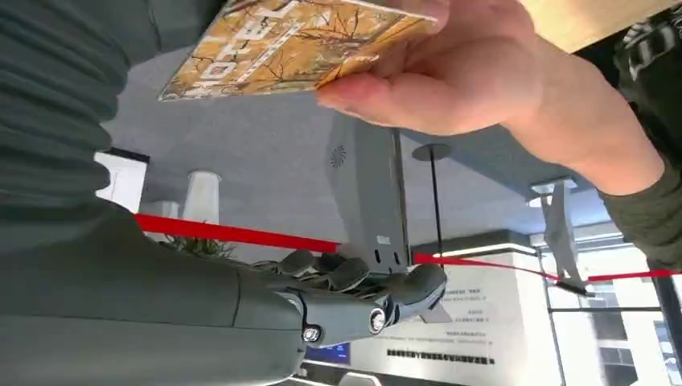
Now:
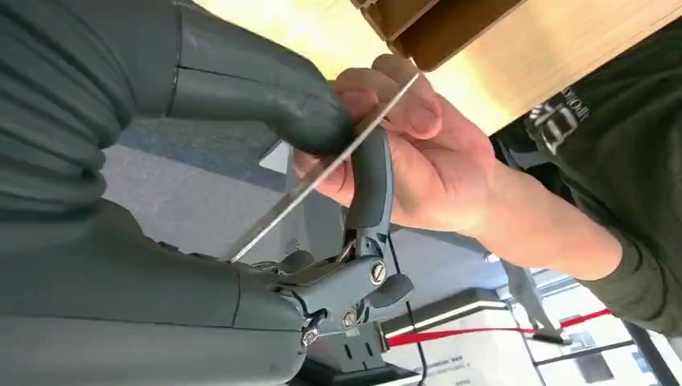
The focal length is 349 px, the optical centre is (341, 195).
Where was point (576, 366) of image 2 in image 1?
[591, 320]
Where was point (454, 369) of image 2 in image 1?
[470, 299]
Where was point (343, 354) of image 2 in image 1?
[370, 257]
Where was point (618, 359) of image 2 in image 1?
[637, 323]
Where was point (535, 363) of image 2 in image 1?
[550, 310]
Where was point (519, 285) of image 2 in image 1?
[555, 233]
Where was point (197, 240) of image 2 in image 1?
[247, 137]
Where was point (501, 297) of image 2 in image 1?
[533, 244]
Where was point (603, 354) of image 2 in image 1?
[623, 314]
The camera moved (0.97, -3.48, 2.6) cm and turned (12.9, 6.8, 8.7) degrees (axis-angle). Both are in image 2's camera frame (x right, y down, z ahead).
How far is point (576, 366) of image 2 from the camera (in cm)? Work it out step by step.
Same point in image 1: (591, 320)
Lens distortion: small
Corrected for the turn = (591, 320) rotated by (-12.9, -6.8, -8.7) degrees = (575, 364)
Shift in y = 364 - 366 = -2 px, too small to triangulate
Estimated depth: about 432.3 cm
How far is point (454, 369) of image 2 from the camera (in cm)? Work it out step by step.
Same point in image 1: (470, 299)
Lens distortion: small
Corrected for the turn = (470, 299) rotated by (-12.9, -6.8, -8.7) degrees = (455, 366)
Shift in y = 366 - 369 = -3 px, too small to triangulate
Estimated depth: about 463.6 cm
